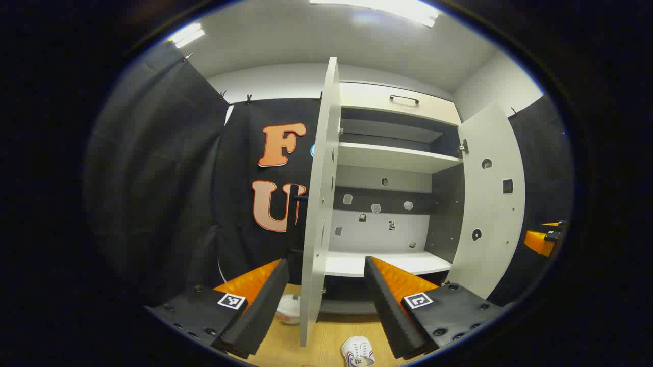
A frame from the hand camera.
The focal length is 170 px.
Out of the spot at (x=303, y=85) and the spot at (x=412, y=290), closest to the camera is the spot at (x=412, y=290).
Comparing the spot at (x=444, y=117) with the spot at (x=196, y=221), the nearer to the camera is the spot at (x=444, y=117).
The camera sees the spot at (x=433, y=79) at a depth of fifty-one inches.
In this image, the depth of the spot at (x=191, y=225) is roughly twenty-five inches.
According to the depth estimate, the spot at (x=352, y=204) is twenty-eight inches from the camera.
